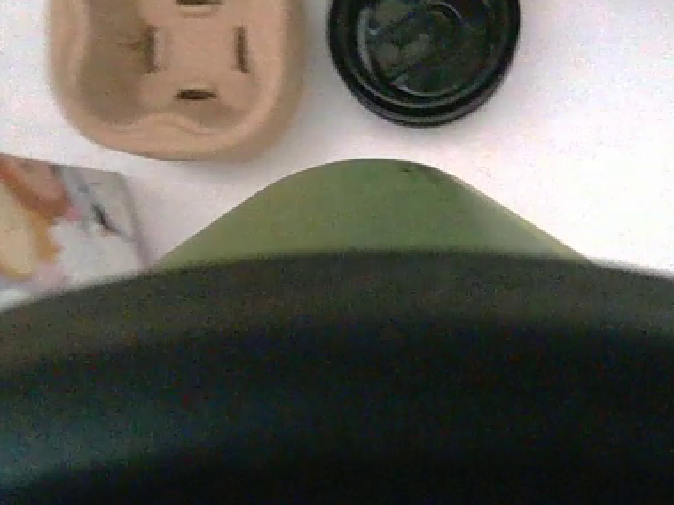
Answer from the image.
Of the two, the point at (7, 130) and the point at (151, 114), which one is farther back? The point at (7, 130).
Tell me the distance from the viewpoint to the point at (589, 2). In millimetres, please. Roughly 352 mm.
Is the point at (392, 105) more distant from the camera than 400 mm? No.
Is the camera more than 300 mm away from the point at (213, 213)? Yes.
The point at (318, 50) is how far from the camera? In millimetres, please. Roughly 371 mm.
What's the as-the-crow-flies distance from the point at (318, 50) to the point at (213, 213)? In millimetres, please. Roughly 103 mm.
Give me the range from the camera to the point at (644, 197). In millimetres, please. Roughly 348 mm.
How far is the point at (589, 2) to the point at (151, 114)? In millimetres, please. Roughly 225 mm.
